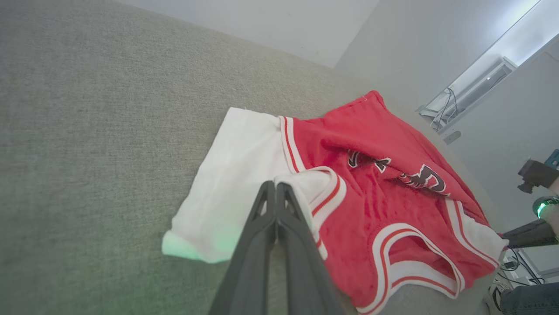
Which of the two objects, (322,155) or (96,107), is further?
(322,155)

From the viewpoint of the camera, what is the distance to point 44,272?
0.294ft

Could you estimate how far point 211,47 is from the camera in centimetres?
26.2

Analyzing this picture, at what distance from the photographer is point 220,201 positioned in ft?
0.451

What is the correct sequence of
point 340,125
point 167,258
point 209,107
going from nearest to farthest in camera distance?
point 167,258
point 209,107
point 340,125

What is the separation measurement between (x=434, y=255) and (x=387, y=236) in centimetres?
6.9

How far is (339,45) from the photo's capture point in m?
0.704

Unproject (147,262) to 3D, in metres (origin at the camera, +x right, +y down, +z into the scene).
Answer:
(-0.068, 0.058, 0.110)

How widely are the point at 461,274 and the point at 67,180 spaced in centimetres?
34.2

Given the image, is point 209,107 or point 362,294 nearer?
point 362,294

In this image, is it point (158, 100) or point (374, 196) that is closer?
point (158, 100)

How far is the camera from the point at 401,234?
0.673 feet

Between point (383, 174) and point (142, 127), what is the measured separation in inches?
8.91

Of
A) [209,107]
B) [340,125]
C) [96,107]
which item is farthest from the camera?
[340,125]

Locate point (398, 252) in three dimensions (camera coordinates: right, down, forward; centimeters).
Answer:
(11.3, 9.5, 20.0)

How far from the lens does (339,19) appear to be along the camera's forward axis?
0.625 m

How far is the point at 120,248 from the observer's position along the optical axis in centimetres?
10.8

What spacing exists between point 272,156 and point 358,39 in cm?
73.6

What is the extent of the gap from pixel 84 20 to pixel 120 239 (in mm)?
215

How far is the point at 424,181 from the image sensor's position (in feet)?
0.825

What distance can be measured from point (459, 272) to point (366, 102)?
0.818 ft

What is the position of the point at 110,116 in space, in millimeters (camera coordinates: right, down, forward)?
(-114, -24, 145)

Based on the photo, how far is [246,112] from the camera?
196 mm
